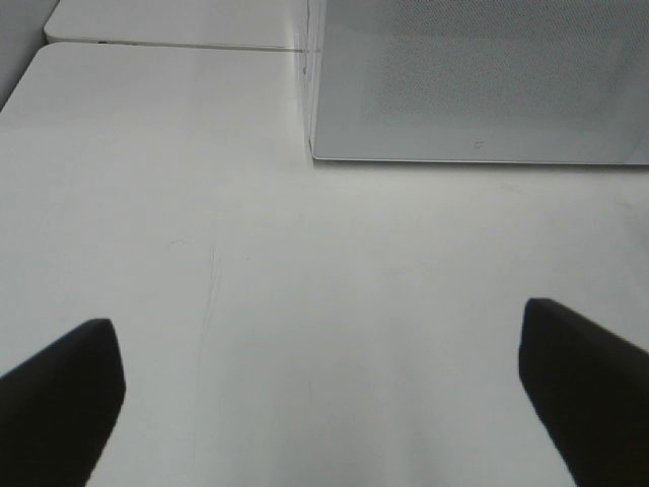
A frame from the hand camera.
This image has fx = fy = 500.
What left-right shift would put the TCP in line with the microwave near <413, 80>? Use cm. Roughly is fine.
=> 9 centimetres right, approximately.
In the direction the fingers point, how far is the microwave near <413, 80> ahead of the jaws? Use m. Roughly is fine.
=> Roughly 0.37 metres.
